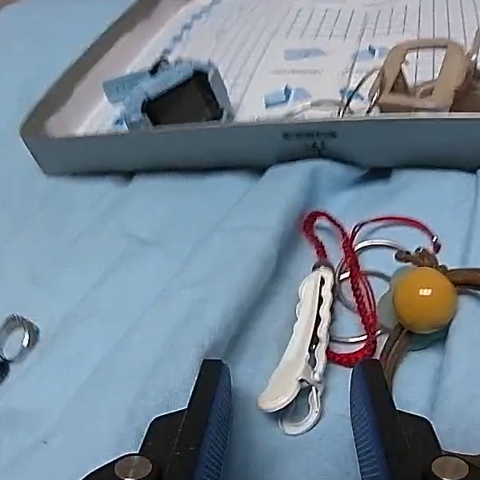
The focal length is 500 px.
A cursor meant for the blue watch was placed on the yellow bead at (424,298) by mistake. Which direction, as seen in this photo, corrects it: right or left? left
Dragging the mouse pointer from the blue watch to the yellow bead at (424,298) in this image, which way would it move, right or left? right
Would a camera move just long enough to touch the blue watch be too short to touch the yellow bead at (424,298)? no
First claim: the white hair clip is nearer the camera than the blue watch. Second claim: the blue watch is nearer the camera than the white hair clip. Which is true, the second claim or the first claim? the first claim
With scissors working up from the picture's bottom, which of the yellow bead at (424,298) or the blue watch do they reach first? the yellow bead
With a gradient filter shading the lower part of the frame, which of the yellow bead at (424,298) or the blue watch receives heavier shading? the yellow bead
